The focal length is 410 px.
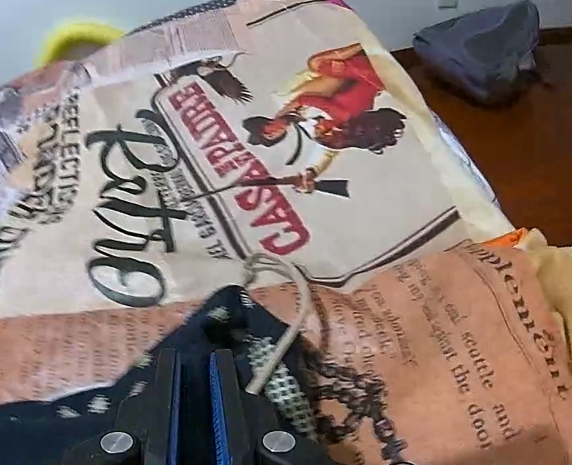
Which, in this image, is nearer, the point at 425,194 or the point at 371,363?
the point at 371,363

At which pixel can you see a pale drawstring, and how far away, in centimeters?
(303, 298), 24.0 centimeters

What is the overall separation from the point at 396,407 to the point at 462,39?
1190 millimetres

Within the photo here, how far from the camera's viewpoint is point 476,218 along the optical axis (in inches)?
11.95

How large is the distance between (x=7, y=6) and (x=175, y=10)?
543 mm

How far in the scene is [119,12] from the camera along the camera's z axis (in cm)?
104.9

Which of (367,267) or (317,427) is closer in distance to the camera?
(317,427)

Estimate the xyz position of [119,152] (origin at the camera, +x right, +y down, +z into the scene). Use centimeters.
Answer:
(-17.8, -9.0, 41.2)

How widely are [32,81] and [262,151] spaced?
43.8 centimetres

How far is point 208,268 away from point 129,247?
0.068 metres

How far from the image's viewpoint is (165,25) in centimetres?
48.8

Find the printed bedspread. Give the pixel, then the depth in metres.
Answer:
(432, 341), 0.193 metres

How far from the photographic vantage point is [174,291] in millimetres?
261

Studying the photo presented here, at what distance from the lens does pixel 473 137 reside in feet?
3.477

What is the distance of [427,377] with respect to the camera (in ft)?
0.571

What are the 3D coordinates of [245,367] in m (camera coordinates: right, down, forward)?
(-0.018, 0.065, 0.190)

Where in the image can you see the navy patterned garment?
(43, 414)

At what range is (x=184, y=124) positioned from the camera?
1.368ft

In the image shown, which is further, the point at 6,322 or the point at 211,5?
the point at 211,5

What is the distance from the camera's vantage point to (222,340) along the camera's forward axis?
8.09 inches
